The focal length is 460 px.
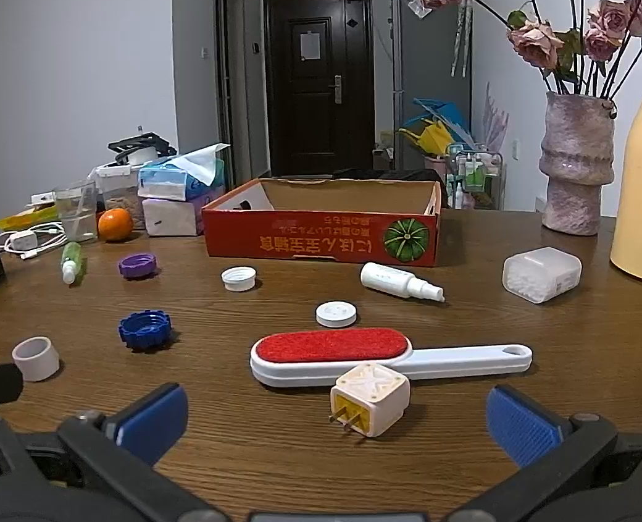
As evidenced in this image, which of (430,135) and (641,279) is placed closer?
(641,279)

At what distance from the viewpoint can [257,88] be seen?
4.57 meters

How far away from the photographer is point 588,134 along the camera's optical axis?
24.72 inches

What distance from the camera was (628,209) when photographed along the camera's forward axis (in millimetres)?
532

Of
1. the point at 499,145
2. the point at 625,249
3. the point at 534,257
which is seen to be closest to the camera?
the point at 534,257

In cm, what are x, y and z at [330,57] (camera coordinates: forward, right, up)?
(462.8, 8.8, 219.2)

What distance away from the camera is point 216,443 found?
0.30 meters

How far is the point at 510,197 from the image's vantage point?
2.06 m

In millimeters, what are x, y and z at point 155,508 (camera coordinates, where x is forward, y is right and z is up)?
(57, -25, -36)

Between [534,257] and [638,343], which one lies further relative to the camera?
[534,257]

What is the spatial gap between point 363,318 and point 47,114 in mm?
3425

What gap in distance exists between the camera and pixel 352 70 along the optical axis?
15.279 ft

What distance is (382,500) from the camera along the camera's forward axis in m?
0.25

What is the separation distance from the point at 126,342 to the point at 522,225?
2.157 feet

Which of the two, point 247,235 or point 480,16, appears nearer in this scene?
point 247,235

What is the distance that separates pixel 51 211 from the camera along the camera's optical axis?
2.783ft

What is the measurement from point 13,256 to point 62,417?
56.6 centimetres

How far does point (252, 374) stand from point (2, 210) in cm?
393.9

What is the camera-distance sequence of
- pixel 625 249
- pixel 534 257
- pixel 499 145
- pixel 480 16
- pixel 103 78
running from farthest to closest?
pixel 103 78
pixel 480 16
pixel 499 145
pixel 625 249
pixel 534 257

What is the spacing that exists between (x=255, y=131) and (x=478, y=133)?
8.278 ft

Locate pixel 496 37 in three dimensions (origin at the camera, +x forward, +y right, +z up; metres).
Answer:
(2.175, 0.945, 1.235)

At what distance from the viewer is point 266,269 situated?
606 millimetres

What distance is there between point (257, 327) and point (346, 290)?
12.3 centimetres
